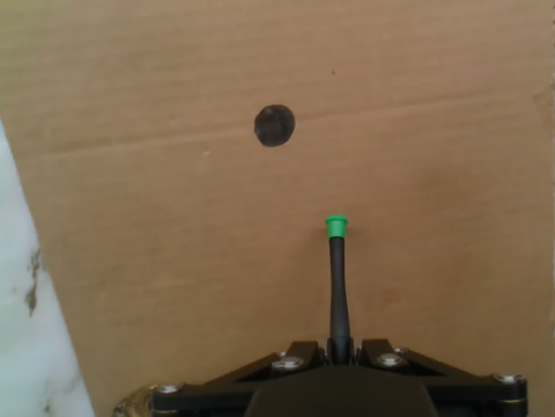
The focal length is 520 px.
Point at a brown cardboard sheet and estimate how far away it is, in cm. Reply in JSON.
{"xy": [179, 210], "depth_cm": 28.5}
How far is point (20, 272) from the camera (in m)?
0.291
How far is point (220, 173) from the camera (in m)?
0.282
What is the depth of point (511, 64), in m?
0.284
